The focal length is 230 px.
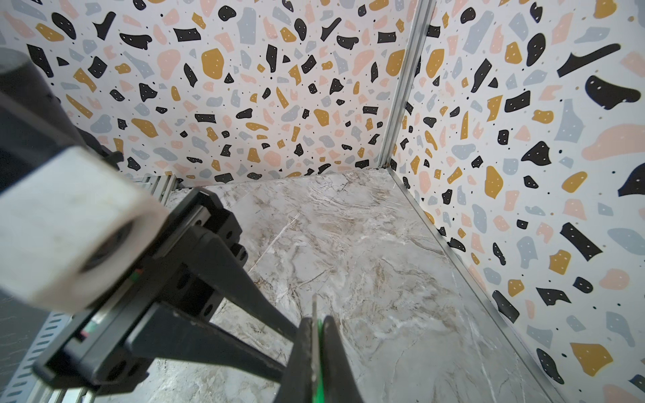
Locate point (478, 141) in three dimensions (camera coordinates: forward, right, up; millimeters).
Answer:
(495, 355, 118)

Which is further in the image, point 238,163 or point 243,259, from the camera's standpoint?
point 238,163

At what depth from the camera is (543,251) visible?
39.8 cm

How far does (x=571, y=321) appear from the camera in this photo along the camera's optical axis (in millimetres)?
369

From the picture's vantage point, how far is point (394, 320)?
1.460ft

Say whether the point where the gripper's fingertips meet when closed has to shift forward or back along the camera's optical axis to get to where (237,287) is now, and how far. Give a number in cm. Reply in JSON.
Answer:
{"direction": "forward", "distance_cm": 2.6}

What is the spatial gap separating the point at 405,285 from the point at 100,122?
862mm

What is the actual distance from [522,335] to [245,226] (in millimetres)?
638

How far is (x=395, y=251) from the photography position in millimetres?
561

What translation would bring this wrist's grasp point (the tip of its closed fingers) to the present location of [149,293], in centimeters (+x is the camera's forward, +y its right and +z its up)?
(1.4, -7.9, 0.8)

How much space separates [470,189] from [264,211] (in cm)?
51.9

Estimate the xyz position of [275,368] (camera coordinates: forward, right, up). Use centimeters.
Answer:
(11.3, -2.0, -7.9)

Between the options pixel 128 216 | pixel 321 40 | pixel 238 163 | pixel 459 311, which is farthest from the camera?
pixel 238 163

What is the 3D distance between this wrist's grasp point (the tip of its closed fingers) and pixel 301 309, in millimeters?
388

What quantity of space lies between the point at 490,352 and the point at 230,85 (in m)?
0.806

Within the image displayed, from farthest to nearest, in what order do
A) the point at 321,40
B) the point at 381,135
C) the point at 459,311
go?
the point at 381,135 > the point at 321,40 > the point at 459,311

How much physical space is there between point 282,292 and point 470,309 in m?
0.392

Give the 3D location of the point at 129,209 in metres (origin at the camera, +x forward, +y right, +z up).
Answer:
(0.065, -0.054, -0.003)

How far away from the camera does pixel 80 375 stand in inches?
3.80

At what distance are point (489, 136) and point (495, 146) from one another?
0.077 feet

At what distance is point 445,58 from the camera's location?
0.556 meters

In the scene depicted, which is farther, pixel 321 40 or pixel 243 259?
pixel 321 40

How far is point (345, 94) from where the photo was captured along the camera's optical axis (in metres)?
0.692

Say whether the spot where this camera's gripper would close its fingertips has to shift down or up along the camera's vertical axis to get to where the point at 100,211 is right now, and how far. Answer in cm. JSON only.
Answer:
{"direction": "up", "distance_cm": 4.8}

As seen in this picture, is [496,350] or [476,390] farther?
[496,350]

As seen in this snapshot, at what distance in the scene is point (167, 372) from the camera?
367 mm

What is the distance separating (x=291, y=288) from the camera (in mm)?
478
